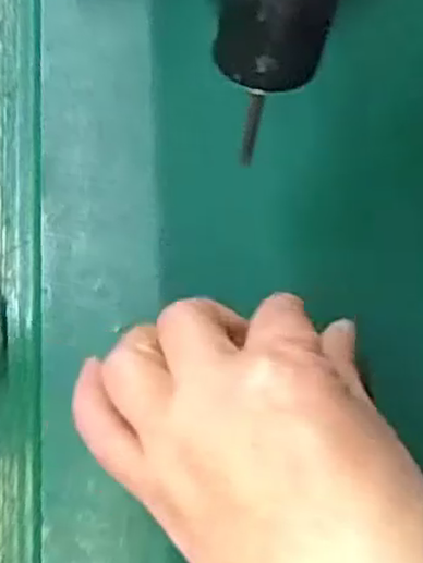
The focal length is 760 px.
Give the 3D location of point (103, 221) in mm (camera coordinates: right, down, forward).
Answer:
(-46, -25, 316)

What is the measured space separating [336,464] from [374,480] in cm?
1.0

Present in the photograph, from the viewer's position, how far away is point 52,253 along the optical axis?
313 mm

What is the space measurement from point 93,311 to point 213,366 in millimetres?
98

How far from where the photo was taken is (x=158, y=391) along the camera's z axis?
0.749 ft

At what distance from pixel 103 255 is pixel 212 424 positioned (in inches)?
4.92

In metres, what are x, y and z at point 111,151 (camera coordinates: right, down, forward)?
(-0.042, -0.055, 0.320)

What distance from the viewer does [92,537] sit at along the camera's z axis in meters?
0.286

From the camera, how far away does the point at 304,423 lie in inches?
7.86

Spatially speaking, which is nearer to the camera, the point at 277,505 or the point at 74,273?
the point at 277,505

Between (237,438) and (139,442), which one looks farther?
(139,442)

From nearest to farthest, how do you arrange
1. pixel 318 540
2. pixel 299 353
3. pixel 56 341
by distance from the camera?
pixel 318 540, pixel 299 353, pixel 56 341

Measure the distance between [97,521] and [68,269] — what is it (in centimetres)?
10.0

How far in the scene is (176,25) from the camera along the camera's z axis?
0.322 metres

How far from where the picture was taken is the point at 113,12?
33.1 centimetres

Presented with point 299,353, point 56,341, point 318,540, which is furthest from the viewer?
point 56,341

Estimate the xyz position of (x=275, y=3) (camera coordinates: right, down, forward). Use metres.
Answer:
(0.017, -0.075, 0.207)

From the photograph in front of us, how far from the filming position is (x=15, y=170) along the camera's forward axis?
0.329 metres

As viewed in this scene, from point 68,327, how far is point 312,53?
148mm

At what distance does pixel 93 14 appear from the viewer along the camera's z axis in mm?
332

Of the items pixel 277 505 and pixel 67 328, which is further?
pixel 67 328

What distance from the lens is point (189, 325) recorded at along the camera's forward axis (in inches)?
9.31
